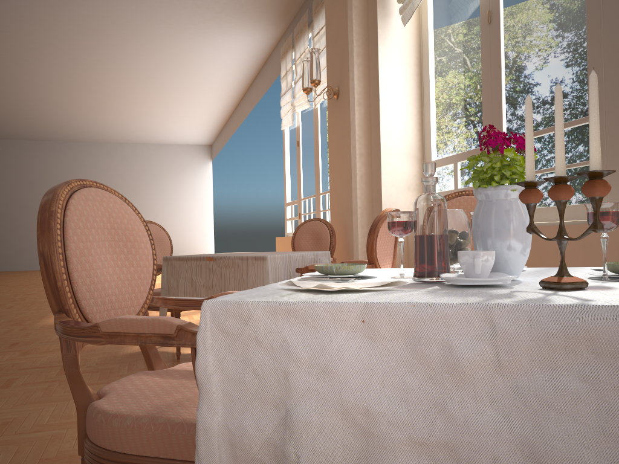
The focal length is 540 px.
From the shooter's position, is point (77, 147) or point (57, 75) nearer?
point (57, 75)

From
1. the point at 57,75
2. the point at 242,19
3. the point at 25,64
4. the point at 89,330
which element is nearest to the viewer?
the point at 89,330

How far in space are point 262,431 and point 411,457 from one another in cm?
21

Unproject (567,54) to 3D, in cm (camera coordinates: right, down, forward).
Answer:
(129, -92, 267)

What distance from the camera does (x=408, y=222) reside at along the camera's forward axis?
3.49ft

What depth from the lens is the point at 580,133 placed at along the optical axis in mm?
2601

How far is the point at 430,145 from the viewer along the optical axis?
396cm

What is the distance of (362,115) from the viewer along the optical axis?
4.12 metres

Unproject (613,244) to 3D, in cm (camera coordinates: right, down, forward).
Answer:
(127, 2, 224)

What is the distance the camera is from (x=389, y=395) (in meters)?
0.72

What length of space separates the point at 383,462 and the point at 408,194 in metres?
3.43

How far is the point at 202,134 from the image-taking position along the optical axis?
16.2 m

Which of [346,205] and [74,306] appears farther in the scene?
[346,205]

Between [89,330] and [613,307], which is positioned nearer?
[613,307]

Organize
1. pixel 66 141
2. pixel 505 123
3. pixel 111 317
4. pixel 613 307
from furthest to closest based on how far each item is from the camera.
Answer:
pixel 66 141, pixel 505 123, pixel 111 317, pixel 613 307

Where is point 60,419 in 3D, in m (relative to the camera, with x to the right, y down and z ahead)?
(-1.09, 0.79, 2.35)

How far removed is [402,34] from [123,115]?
11.1m

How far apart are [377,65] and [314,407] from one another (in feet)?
11.9

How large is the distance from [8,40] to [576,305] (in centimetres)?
983

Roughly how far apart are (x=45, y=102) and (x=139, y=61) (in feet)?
12.9

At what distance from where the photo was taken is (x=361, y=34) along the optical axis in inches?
162

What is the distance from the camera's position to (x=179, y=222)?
17.8 meters

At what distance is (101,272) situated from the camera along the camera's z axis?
127 centimetres
